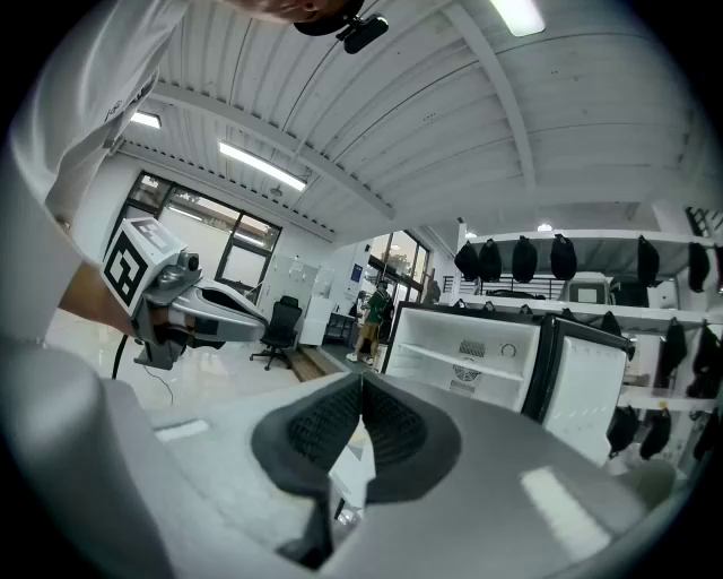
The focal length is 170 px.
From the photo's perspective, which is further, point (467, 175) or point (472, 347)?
point (467, 175)

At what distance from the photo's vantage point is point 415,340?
1.895 ft

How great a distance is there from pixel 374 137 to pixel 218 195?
3351 mm

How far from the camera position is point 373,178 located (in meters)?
2.040

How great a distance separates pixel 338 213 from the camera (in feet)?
10.112

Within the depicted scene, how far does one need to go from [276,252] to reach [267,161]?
2.044 m

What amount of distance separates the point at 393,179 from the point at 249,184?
283.8 cm

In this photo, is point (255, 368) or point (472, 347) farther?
point (255, 368)

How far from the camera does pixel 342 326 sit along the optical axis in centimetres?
412.6

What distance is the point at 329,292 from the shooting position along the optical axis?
3.888 meters

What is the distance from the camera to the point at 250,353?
245.8 cm

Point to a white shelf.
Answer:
[463,363]

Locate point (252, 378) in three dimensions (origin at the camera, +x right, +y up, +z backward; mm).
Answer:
(-1394, -1163, -1769)

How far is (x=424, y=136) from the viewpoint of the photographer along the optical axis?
1.265 metres

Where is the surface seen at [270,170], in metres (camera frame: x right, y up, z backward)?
(-1.163, 1.467, -1.737)

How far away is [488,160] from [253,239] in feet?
13.529

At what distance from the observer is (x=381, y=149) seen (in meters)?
1.575

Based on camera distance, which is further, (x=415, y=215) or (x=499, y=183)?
(x=415, y=215)
